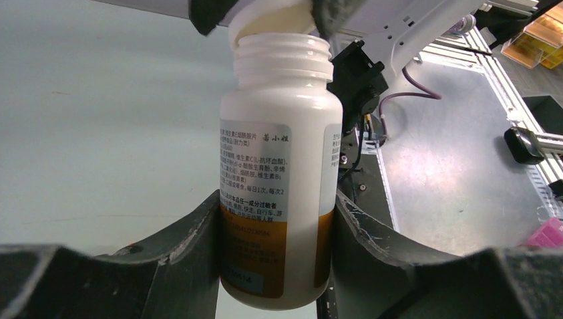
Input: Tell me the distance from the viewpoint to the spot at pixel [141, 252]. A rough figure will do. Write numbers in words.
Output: Seventy-one millimetres
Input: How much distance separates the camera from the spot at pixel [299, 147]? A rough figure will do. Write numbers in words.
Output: Ninety-eight millimetres
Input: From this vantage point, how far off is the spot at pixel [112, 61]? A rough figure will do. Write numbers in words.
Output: Four hundred ninety millimetres
